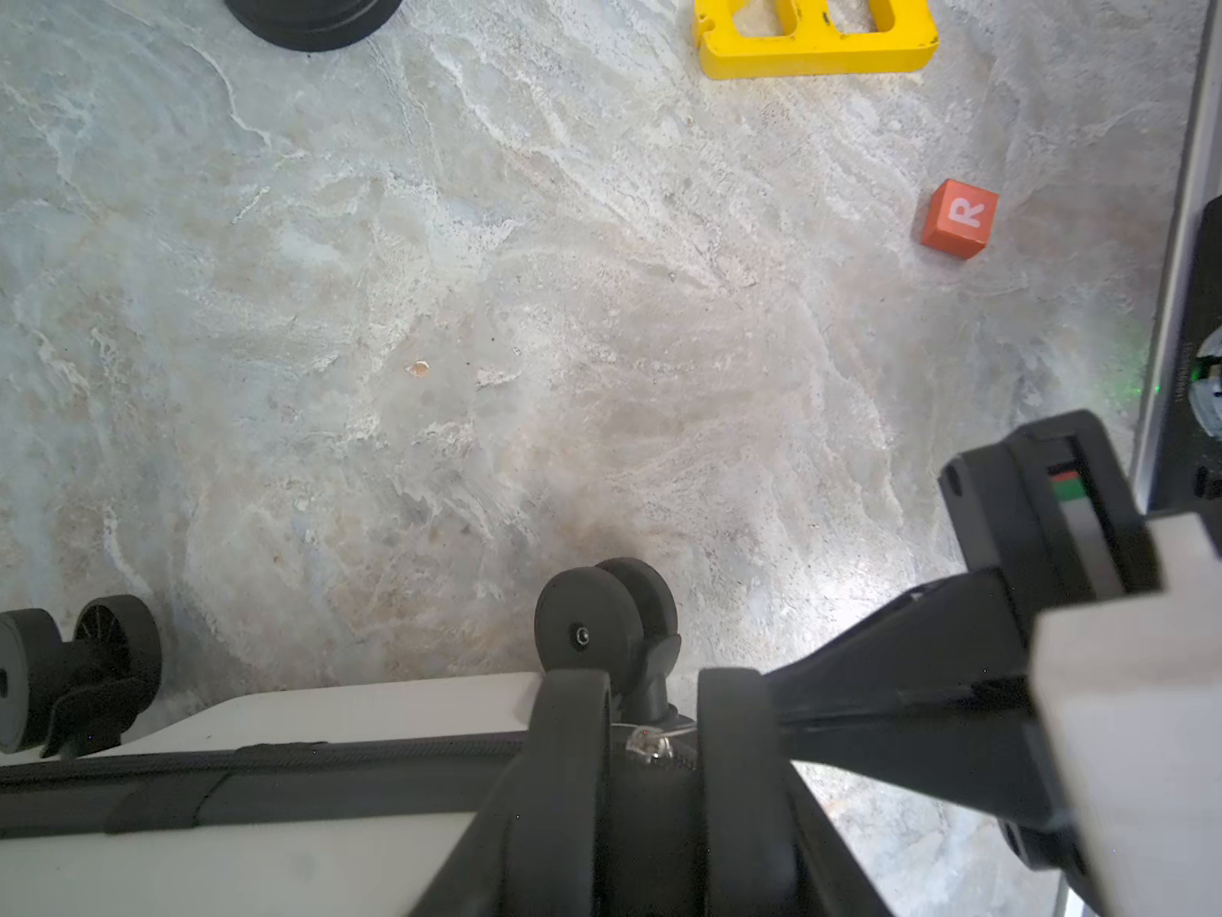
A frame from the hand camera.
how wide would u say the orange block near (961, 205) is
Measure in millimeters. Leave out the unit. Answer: 35
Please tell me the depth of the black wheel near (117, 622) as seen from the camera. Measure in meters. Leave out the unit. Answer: 0.242
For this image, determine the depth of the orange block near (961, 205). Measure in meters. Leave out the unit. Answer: 0.280
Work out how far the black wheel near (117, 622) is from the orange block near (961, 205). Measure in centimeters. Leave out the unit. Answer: 47.0
